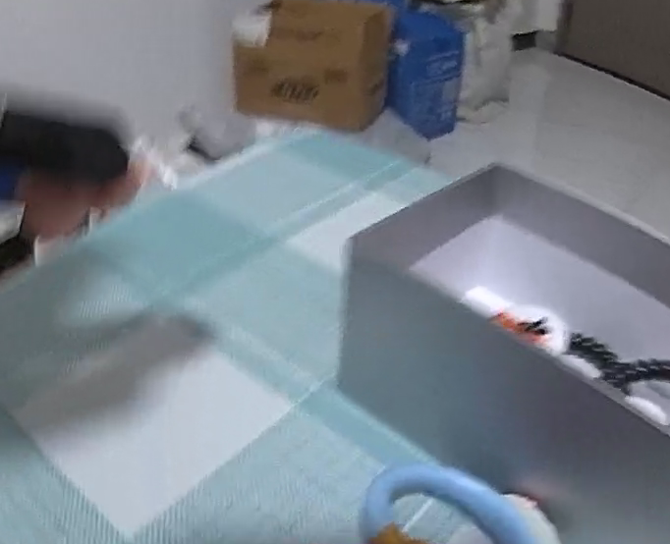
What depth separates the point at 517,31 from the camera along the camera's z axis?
7.475 feet

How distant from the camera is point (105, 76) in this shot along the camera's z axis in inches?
39.63

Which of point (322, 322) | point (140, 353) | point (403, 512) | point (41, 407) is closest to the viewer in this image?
point (403, 512)

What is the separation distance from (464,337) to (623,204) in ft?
4.36

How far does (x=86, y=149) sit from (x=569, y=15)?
263.2 centimetres

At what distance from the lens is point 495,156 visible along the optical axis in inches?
56.13

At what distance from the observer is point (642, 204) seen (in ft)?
4.33

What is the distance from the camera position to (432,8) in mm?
1374

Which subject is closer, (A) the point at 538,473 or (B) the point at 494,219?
(A) the point at 538,473

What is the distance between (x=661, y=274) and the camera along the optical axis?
0.21 meters

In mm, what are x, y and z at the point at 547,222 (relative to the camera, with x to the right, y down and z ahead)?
(86, -23, 236)

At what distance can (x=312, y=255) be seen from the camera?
0.931 ft

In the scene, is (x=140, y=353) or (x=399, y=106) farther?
(x=399, y=106)

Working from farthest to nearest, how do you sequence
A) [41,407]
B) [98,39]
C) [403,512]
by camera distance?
[98,39] > [41,407] > [403,512]

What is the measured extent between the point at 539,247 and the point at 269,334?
117mm

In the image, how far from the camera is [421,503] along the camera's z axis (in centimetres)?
17.7

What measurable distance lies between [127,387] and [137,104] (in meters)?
0.99

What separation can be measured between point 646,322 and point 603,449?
9.8 centimetres

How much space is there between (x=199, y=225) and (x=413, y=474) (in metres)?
0.18

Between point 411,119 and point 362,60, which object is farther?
point 411,119

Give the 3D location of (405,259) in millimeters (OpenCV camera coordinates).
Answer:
(24, -5, 211)

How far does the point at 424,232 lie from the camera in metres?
0.21

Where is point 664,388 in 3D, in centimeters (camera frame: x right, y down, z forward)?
(13.4, 4.0, 21.7)
